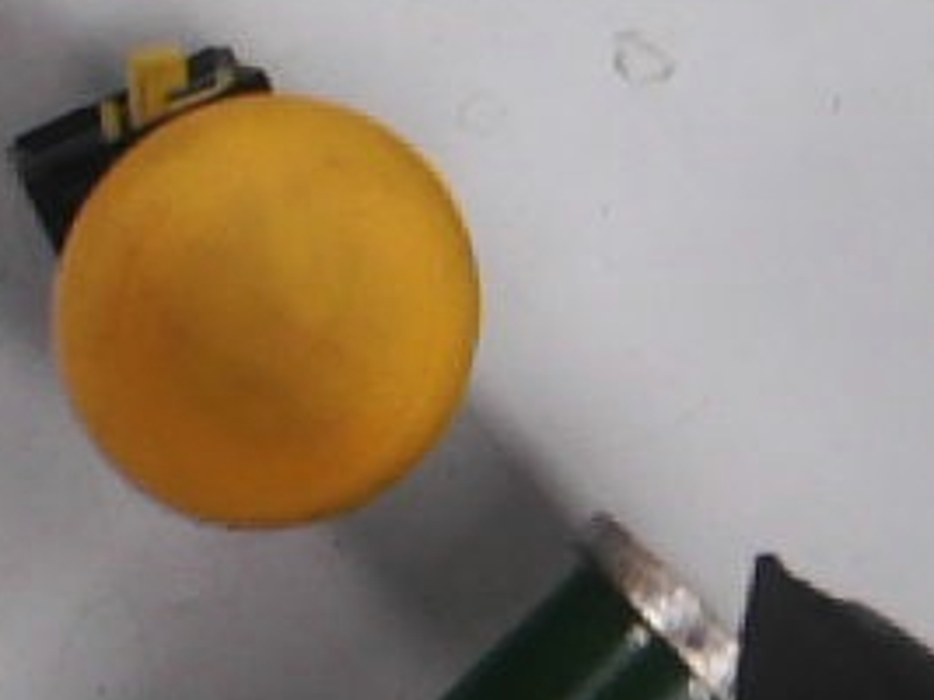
Can I get the width of the yellow button in cm? Answer: 3.8 cm.
Please report the distance between the lens and the yellow button. Give it in cm. Answer: 15.1 cm.
